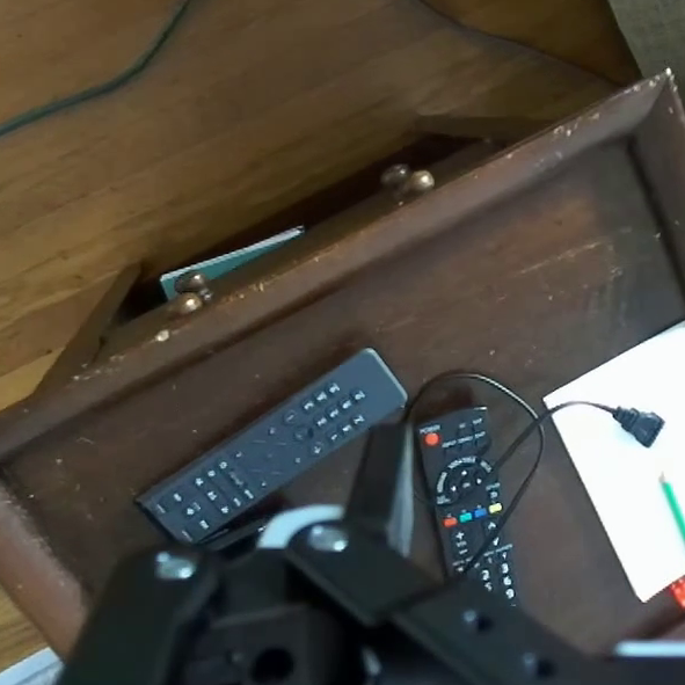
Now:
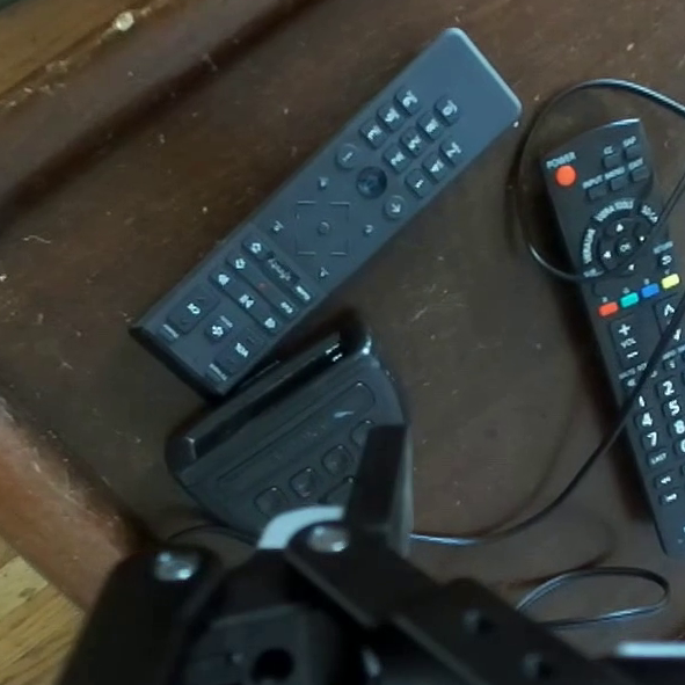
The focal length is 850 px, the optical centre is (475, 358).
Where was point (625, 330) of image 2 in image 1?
[460, 536]
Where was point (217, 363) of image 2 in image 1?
[187, 530]
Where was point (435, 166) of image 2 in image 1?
[345, 427]
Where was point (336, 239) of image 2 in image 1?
[276, 464]
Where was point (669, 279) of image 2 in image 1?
[494, 507]
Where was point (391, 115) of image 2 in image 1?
[321, 396]
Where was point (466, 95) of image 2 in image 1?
[371, 389]
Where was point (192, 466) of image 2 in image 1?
hidden
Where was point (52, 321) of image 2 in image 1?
[85, 490]
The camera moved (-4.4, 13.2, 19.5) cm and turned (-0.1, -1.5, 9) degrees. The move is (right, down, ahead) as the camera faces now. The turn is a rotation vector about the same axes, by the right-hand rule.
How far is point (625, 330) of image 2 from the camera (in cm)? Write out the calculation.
Match in image 1: (460, 536)
Lens distortion: small
Corrected for the turn = (460, 536) rotated by (0.1, 1.5, -9) degrees = (510, 533)
Parallax in y = 533 - 330 = 203 px
Pixels from centre = 533 - 358 = 175 px
Depth = (focal length * move down - pixels from centre * move ahead) / parallax = (850 * 13.2 - 175 * 19.5) / 203 = (11220 - 3412.5) / 203 = 7807.5 / 203 = 38.5 cm
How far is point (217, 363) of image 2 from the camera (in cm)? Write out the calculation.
Match in image 1: (187, 530)
Lens distortion: small
Corrected for the turn = (187, 530) rotated by (0.1, 1.5, -9) degrees = (242, 568)
Parallax in y = 568 - 363 = 205 px
Pixels from centre = 568 - 358 = 210 px
Depth = (focal length * move down - pixels from centre * move ahead) / parallax = (850 * 13.2 - 210 * 19.5) / 205 = (11220 - 4095) / 205 = 7125 / 205 = 34.8 cm
